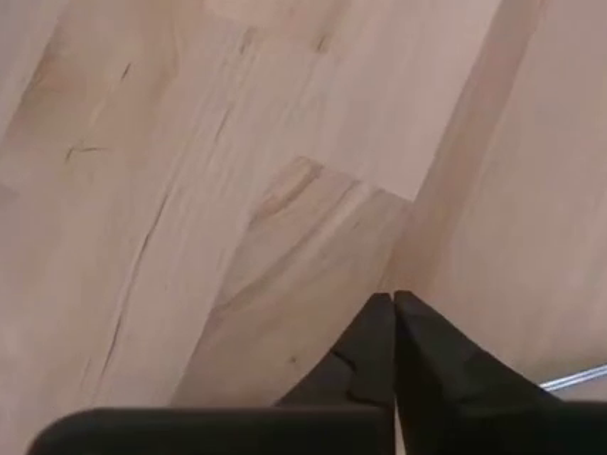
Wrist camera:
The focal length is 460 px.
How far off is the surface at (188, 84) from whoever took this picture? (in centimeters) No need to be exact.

16 cm

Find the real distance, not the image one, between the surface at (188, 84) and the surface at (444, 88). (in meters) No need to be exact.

0.08 m

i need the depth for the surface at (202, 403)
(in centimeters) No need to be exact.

15 cm

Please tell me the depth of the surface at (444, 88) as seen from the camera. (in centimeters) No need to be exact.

14 cm

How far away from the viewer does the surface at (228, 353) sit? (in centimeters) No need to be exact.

15 cm

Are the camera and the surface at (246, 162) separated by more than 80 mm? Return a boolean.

True

